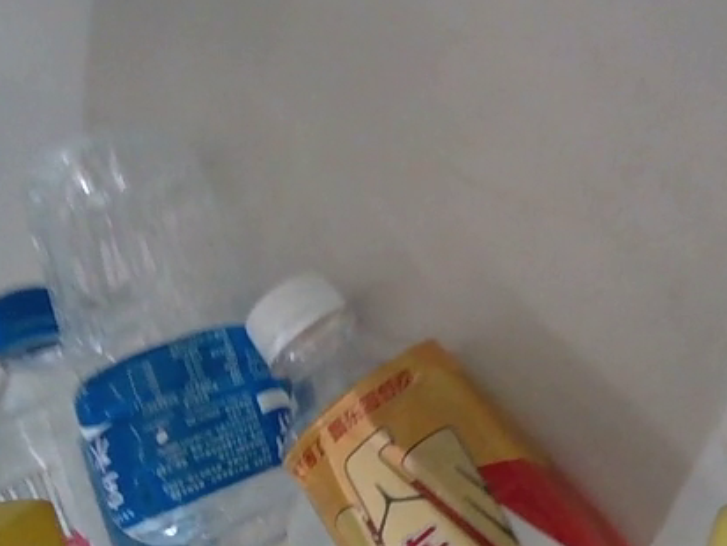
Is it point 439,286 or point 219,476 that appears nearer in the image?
point 219,476

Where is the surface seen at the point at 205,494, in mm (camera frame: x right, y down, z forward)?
(-45, 63, 195)

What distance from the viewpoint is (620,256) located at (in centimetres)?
20.3

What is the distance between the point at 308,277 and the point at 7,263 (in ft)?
0.562

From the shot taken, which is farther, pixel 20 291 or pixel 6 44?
pixel 6 44

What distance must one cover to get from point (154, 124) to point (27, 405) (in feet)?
0.385

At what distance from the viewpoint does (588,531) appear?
17.1 cm

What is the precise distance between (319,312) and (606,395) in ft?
0.291

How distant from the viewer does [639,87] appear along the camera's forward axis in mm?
203

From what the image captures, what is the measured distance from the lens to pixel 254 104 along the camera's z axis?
0.853 feet

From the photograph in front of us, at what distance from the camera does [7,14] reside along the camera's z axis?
31.8 centimetres

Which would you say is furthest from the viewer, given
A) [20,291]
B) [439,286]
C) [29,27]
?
[29,27]

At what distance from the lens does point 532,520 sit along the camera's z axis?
0.544 ft

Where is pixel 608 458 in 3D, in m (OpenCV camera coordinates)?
(0.072, 0.055, 0.202)

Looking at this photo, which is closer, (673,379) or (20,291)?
(673,379)

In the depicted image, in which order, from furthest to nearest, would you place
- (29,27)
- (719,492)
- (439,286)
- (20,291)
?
(29,27) > (20,291) > (439,286) > (719,492)

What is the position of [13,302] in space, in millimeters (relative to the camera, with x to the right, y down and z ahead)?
(-128, 11, 254)

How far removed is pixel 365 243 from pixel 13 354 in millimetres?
132

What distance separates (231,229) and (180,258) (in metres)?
0.021

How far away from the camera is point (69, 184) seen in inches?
9.85

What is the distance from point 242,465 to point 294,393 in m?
0.028

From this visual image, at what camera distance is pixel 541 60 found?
8.51 inches

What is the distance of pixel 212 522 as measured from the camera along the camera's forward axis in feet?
0.660
